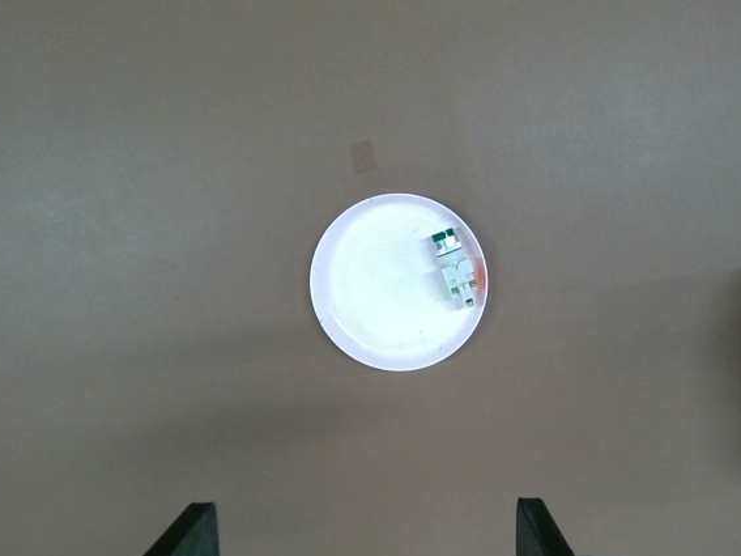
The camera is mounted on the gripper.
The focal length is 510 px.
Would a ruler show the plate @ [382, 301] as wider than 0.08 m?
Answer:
yes
